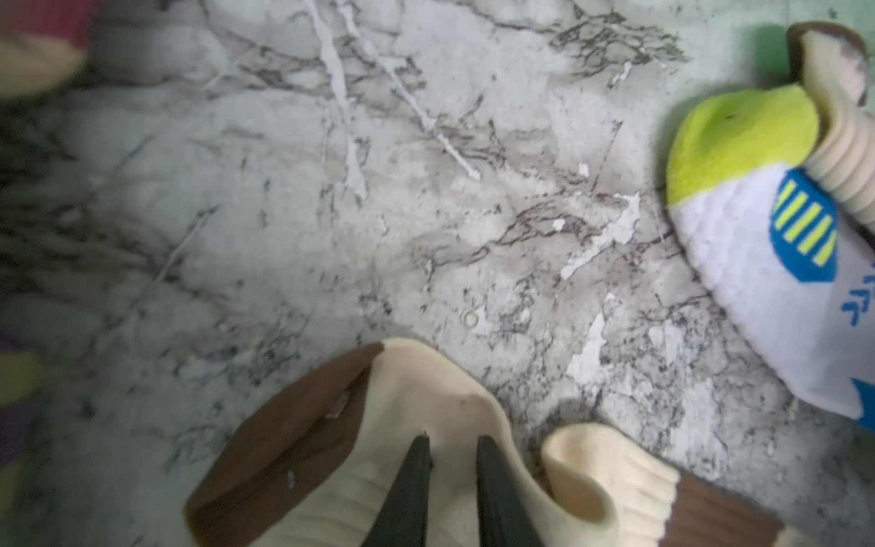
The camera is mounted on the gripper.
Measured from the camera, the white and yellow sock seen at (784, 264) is 5 inches away.
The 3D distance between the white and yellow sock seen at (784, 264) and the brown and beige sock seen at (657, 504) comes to 4 inches.
